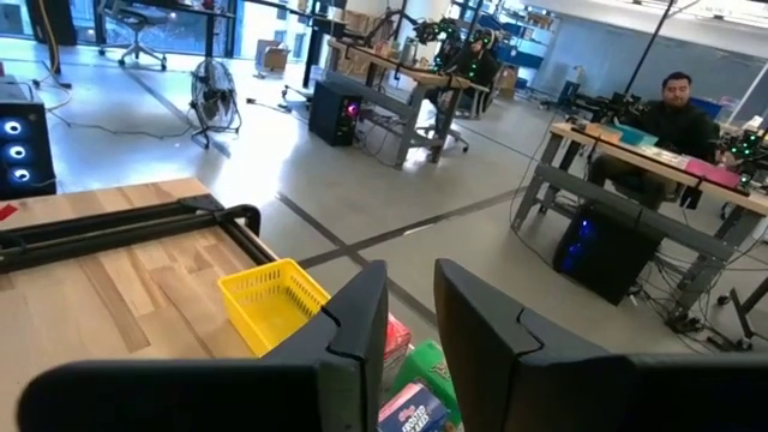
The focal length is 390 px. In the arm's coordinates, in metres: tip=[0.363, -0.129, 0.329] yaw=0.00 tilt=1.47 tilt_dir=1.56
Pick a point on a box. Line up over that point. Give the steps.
Box: pixel (414, 413)
Spot straight below the gripper: below the picture
Error right in the picture: about 0.058 m
Error up in the picture: about 0.120 m
Picture right, in the arm's axes = (cos(yaw), sin(yaw)) = (cos(0.00), sin(0.00)) = (1.000, 0.000)
Picture up, in the arm's axes = (-sin(yaw), cos(yaw)) = (0.000, 1.000)
Move = error right * picture right + error up * picture up = 0.058 * (1.000, 0.000) + 0.120 * (0.000, 1.000) = (0.058, 0.120) m
New position = tip + move = (0.363, -0.129) + (0.058, 0.120) = (0.421, -0.009) m
Distance to move = sqrt(0.058^2 + 0.120^2) = 0.133 m
Lined up to begin with (within 0.02 m)? 0.133 >= 0.02, so no
